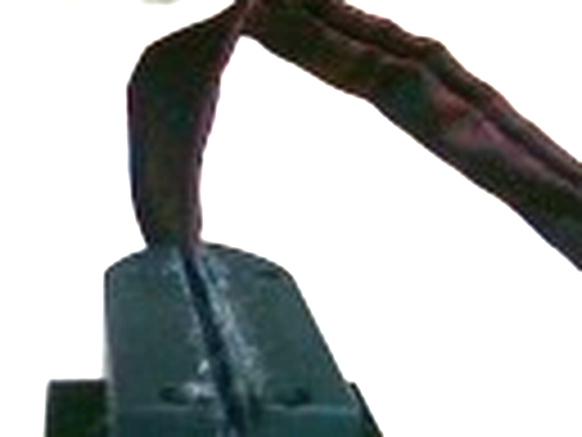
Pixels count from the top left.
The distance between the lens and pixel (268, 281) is 4.4 in.
